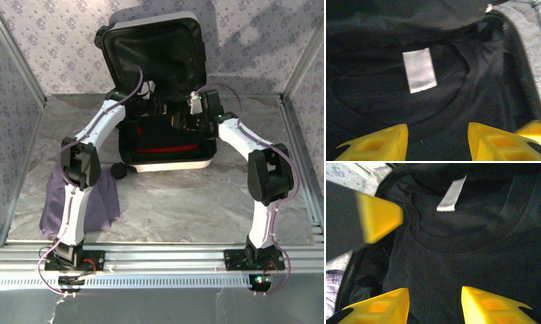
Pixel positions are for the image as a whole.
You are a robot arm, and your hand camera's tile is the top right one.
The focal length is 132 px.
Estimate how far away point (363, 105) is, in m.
0.13
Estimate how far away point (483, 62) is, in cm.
20.0
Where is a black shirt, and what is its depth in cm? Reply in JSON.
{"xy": [470, 100], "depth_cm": 18.7}
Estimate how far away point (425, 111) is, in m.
0.15
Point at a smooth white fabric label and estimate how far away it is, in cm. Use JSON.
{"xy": [419, 70], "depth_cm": 15.0}
